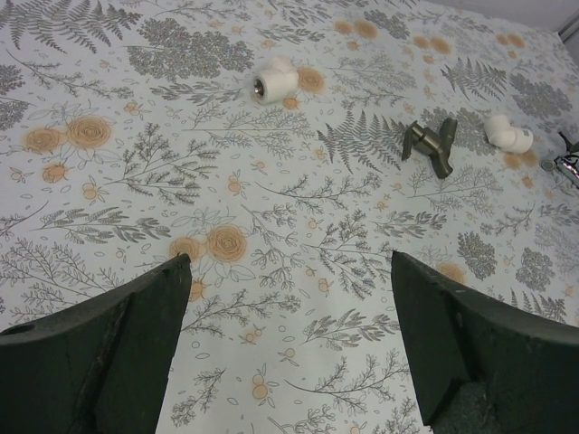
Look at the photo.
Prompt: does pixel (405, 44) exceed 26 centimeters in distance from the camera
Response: Yes.

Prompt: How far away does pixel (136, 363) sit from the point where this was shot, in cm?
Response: It's 9.8 centimeters away.

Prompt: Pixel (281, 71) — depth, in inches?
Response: Looks like 16.7 inches.

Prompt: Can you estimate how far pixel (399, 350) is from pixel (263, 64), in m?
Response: It's about 0.386 meters.

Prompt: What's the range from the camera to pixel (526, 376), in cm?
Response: Its depth is about 6.3 centimeters.

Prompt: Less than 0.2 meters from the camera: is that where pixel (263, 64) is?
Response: No.

